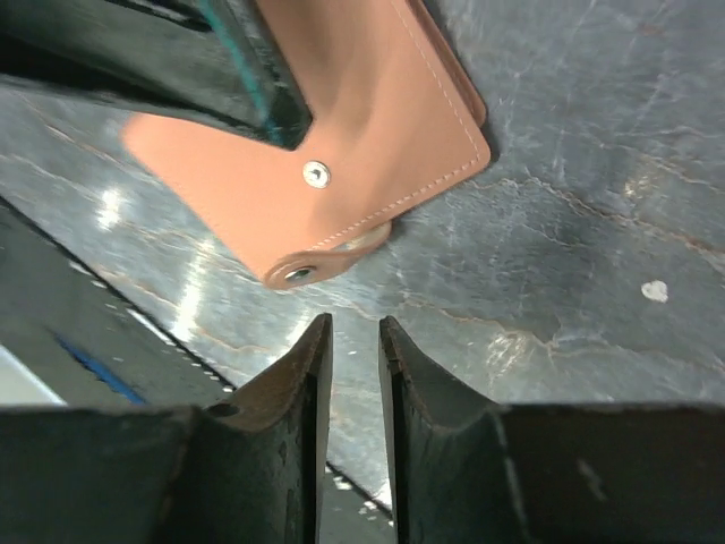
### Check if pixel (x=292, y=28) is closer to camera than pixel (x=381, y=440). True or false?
true

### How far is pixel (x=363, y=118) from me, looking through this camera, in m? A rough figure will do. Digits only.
0.14

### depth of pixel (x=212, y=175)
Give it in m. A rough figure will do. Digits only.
0.17

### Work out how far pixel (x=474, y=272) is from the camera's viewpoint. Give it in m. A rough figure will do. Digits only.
0.15

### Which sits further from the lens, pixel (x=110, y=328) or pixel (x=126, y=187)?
pixel (x=110, y=328)

